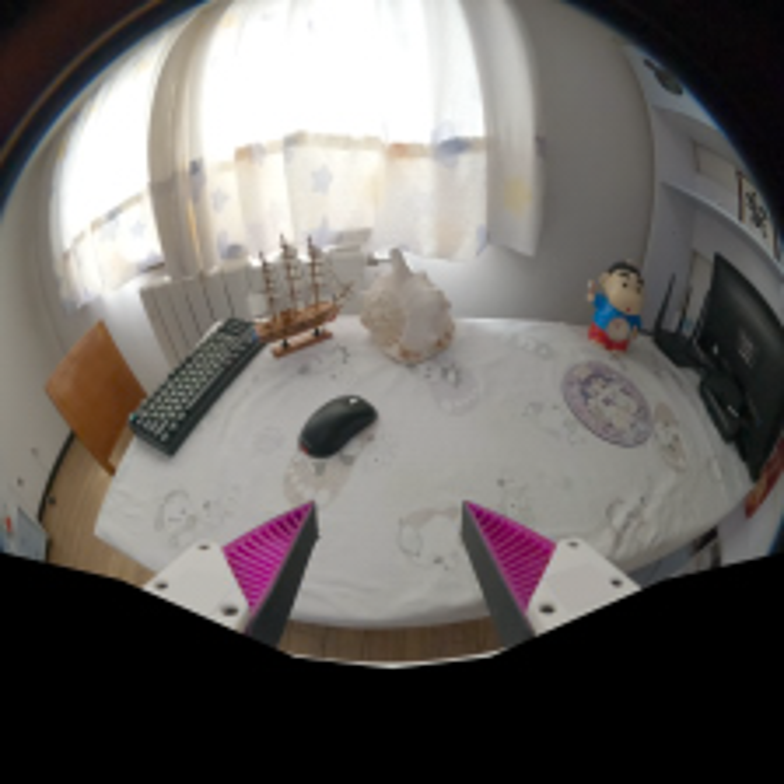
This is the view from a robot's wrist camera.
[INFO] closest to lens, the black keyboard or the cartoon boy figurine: the black keyboard
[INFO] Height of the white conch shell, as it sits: 14.0 centimeters
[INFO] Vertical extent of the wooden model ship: 17.4 centimeters
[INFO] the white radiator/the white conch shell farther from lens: the white radiator
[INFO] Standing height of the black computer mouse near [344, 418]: 3.1 centimeters
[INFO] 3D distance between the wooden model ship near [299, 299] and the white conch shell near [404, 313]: 20.4 centimeters
